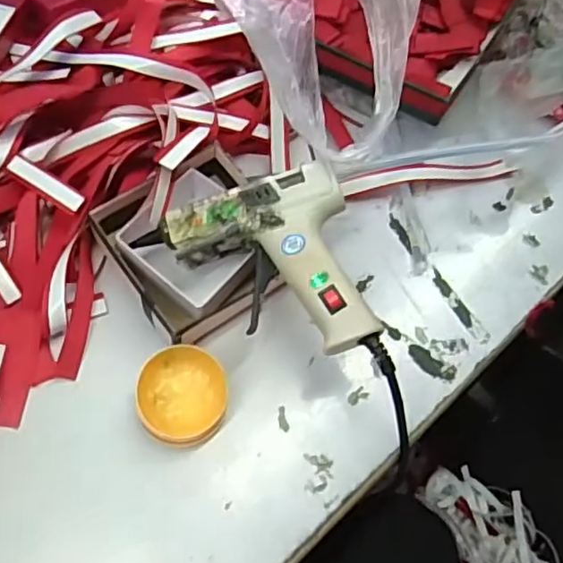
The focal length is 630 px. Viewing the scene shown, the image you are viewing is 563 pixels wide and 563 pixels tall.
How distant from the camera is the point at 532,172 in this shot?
481 millimetres

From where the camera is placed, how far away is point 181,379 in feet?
1.233

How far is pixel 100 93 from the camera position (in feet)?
1.415

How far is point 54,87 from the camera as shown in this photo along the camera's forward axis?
424 mm

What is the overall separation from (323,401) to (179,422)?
89 millimetres

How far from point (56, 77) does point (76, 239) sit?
0.412 feet

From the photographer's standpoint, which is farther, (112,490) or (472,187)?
(472,187)

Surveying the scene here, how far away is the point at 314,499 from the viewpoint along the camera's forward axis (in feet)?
1.206

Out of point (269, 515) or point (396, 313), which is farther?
point (396, 313)

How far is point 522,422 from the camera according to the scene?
2.604ft

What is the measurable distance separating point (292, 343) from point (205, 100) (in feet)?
0.594

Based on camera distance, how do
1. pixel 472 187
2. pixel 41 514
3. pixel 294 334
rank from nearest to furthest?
pixel 41 514
pixel 294 334
pixel 472 187

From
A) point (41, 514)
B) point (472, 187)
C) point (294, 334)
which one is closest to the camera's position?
point (41, 514)

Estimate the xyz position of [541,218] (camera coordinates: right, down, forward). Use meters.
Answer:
(0.190, -0.046, 0.465)

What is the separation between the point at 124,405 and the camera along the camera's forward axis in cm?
37.9

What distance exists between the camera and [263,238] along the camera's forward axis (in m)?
0.376

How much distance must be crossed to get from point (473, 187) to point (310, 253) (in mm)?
176

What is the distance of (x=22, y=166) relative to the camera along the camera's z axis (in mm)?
395

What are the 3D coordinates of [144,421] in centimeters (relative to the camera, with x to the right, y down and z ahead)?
(-7.9, 8.0, 36.4)

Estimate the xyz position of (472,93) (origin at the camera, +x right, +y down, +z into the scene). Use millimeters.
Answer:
(143, -141, 468)

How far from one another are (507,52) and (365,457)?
331 mm

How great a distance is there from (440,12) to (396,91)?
0.551 ft

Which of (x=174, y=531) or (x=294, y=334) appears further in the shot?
(x=294, y=334)
